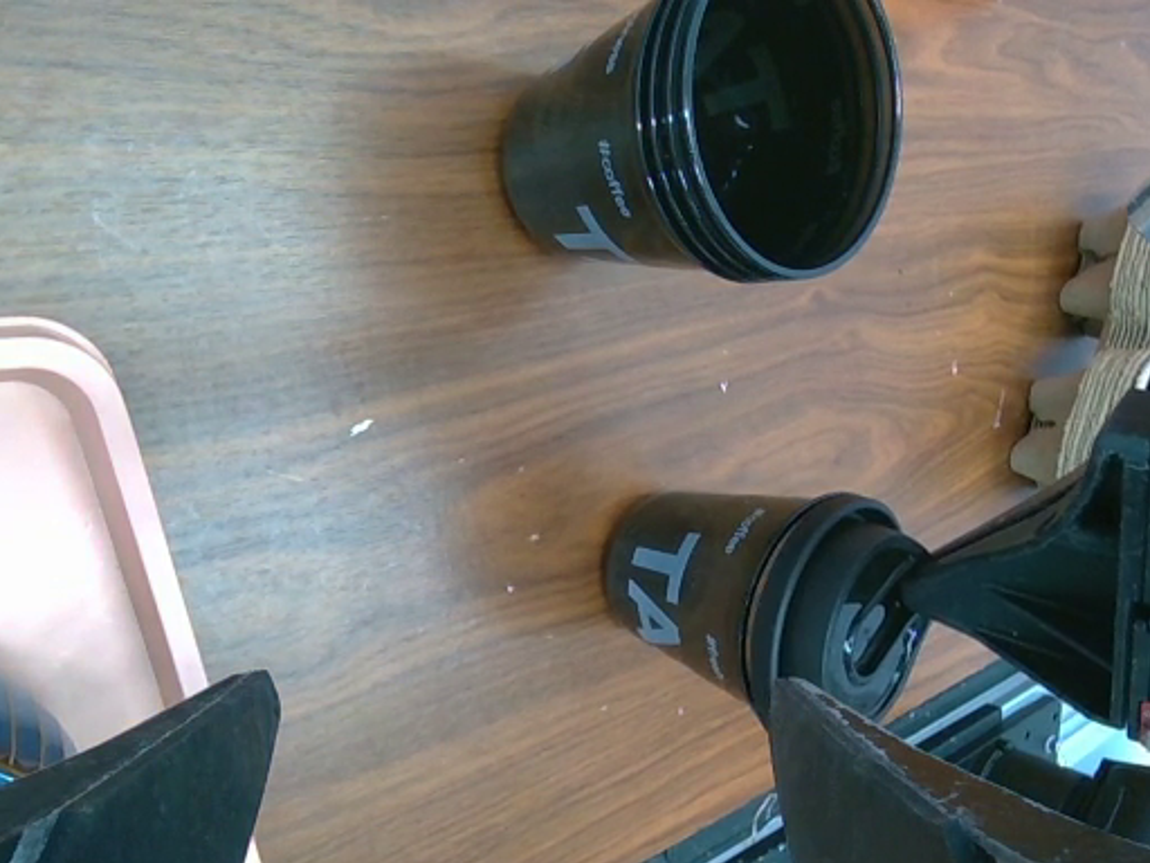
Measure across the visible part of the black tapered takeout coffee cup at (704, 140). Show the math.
Actual span ≈ 12.7 cm
Edges: (504, 140), (899, 140)
Span in pixels = 899 - 504 = 395 px
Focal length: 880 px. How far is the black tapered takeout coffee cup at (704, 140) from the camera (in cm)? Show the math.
Distance from the camera = focal length × actual span / span in pixels = 880 × 12.7 / 395 = 28.3 cm
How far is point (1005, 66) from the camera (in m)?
0.479
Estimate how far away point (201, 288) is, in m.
0.259
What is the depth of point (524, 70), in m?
0.308
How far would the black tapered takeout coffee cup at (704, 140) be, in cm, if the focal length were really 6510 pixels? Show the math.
Distance from the camera = focal length × actual span / span in pixels = 6510 × 12.7 / 395 = 209.3 cm
